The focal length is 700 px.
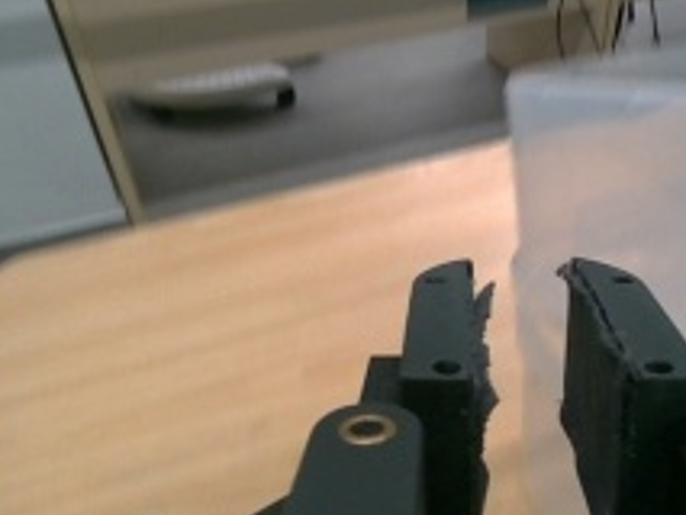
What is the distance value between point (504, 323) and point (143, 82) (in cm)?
117.5

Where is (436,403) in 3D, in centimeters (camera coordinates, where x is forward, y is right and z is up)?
(7.6, 1.0, -1.6)

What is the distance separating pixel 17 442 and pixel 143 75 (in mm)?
1141

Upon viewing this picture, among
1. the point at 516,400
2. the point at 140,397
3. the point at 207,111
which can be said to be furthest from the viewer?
the point at 207,111

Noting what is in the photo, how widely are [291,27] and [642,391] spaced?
4.735 feet

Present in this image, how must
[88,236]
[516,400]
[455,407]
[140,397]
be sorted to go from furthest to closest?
[88,236] > [140,397] > [516,400] > [455,407]

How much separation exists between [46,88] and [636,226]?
132.5 cm

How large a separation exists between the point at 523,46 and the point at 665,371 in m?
2.038

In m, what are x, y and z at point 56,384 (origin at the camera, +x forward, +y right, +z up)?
(0.400, -0.151, -0.069)

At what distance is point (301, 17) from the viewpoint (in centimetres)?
142.5

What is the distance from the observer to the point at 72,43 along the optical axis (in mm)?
1324

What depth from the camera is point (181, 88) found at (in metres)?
1.899

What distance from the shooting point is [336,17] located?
1446 millimetres

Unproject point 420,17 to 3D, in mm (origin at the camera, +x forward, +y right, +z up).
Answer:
(1501, 169, 512)

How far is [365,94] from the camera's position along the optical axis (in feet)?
6.686

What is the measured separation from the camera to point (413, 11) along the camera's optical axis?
1.487 metres

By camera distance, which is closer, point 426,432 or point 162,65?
point 426,432

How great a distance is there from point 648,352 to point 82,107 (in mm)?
1423

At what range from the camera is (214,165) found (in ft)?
5.848

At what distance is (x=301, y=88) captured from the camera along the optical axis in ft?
6.859

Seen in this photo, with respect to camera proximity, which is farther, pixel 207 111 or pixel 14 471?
pixel 207 111

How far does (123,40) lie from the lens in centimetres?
135.9

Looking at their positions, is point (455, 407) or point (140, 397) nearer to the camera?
point (455, 407)
